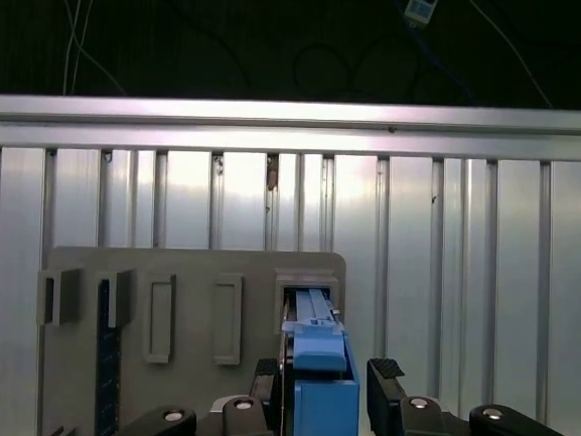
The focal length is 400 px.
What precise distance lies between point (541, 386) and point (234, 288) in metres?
0.234

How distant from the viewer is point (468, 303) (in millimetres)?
285

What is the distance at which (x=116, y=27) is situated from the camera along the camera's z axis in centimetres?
113.7

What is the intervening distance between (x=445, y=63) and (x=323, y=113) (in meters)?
0.991

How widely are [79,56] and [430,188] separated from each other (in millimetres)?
1190

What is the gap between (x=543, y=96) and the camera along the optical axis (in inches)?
43.76

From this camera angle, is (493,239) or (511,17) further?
(511,17)

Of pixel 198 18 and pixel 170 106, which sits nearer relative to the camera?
pixel 170 106

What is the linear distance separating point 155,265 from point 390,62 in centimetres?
103.0

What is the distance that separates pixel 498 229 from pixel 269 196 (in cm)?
16.8

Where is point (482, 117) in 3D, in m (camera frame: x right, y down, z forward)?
(0.140, -0.073, 0.287)

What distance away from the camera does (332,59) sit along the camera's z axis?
43.97 inches

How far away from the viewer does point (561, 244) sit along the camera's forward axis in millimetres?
286

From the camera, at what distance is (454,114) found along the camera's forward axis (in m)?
0.287

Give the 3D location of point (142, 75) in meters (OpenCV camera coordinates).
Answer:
(-0.417, -0.403, 1.133)

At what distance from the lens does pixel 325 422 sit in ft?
0.399

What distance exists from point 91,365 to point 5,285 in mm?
86

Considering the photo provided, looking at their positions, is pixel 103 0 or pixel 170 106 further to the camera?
pixel 103 0

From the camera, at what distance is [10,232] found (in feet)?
0.944

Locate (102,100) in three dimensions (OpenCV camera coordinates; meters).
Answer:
(-0.135, -0.084, 0.288)

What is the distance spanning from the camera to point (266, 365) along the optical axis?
0.149 metres
